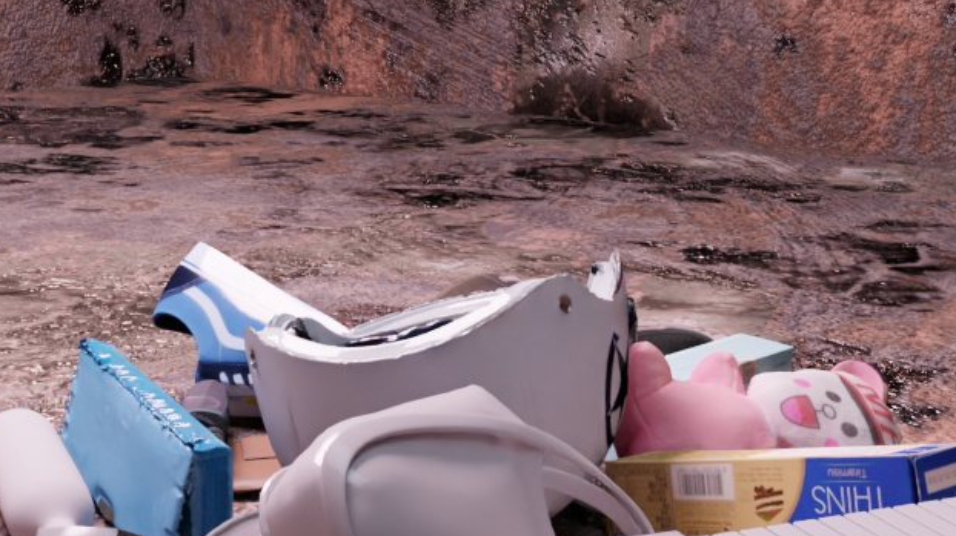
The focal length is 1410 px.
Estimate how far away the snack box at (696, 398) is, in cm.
105.0
